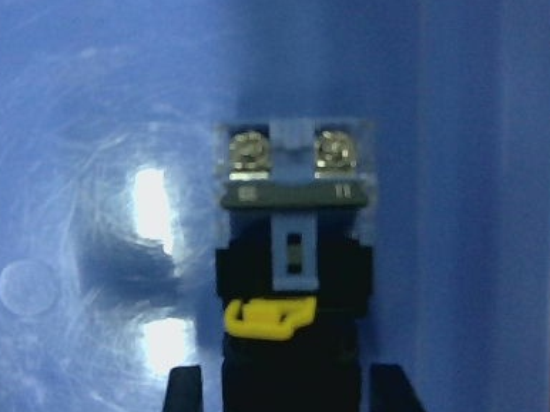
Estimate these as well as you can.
The spot at pixel (x=379, y=397) is at a depth of 13.8 cm.
In this image, the depth of the spot at pixel (x=274, y=294) is roughly 12.9 cm.
In the real scene, the spot at pixel (x=251, y=178) and the spot at pixel (x=234, y=248) are separated by 1.4 cm, point to point.
Between the spot at pixel (x=369, y=241) and the spot at pixel (x=117, y=250), the more distant from the lens is the spot at pixel (x=117, y=250).
From where the picture was taken, the spot at pixel (x=251, y=178) is about 13.2 cm away.
